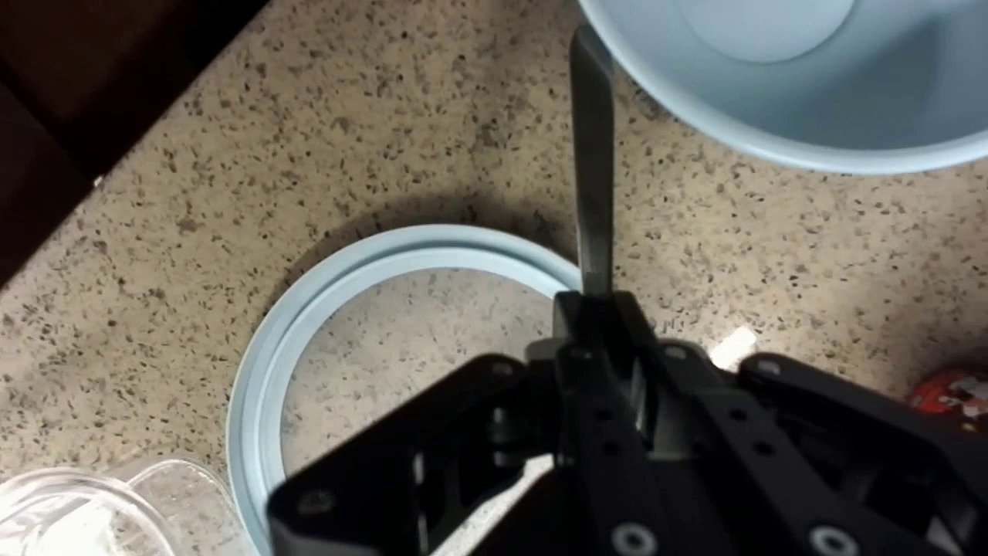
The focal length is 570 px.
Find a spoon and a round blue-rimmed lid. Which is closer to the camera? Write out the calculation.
Spoon: pixel (593, 170), depth ≈ 16.6 cm
Round blue-rimmed lid: pixel (265, 371), depth ≈ 24.9 cm
Compare the depths: 16.6 < 24.9
Closer to the camera: spoon
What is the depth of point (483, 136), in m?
0.245
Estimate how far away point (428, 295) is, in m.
0.249
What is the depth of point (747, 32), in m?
0.233
